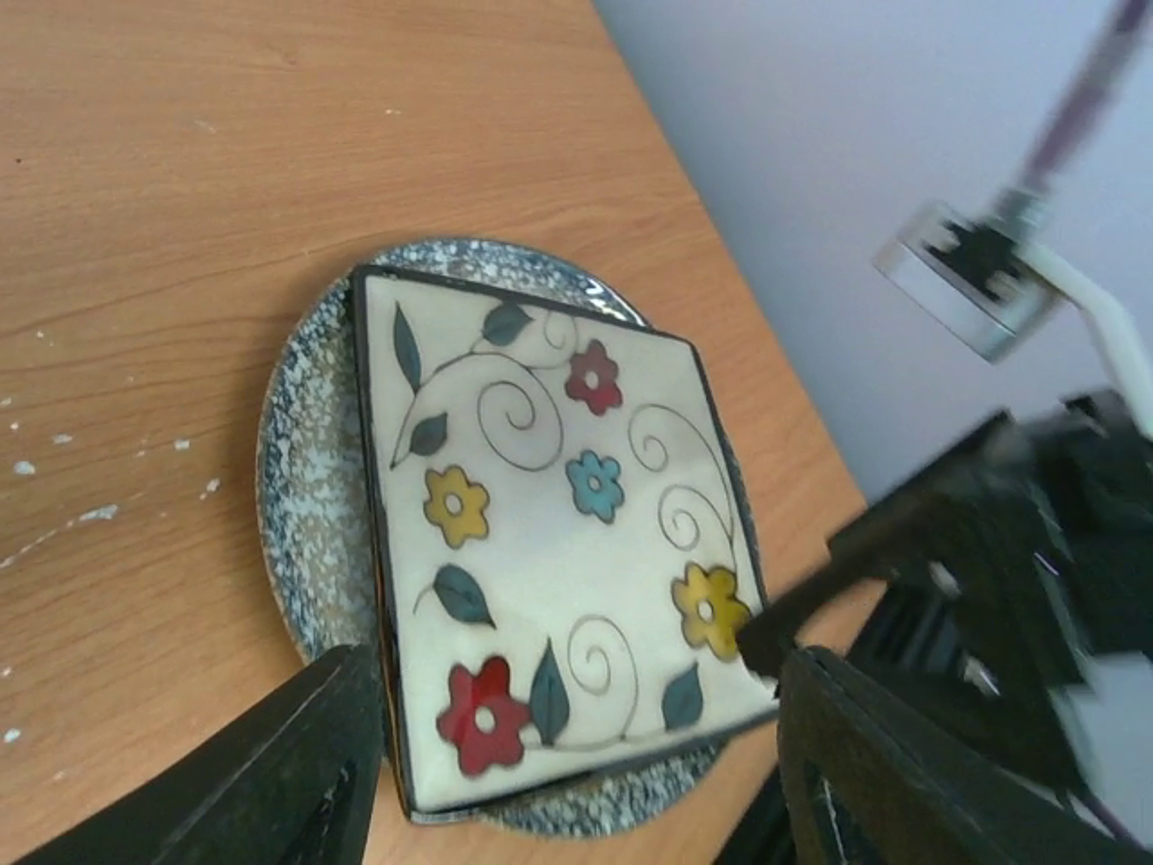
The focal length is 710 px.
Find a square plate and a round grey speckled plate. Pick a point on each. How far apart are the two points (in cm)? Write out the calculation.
Square plate: at (570, 572), depth ≈ 30.8 cm
Round grey speckled plate: at (310, 460), depth ≈ 26.2 cm
Gap in the image plane ≈ 10.9 cm
Depth gap = 30.8 − 26.2 = 4.6 cm
Straight-line distance = √(gap in the image plane² + depth gap²) = √(10.9² + 4.6²) = 11.8 cm
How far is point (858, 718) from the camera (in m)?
0.070
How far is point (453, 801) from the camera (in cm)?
22.9
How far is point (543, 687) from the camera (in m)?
0.275
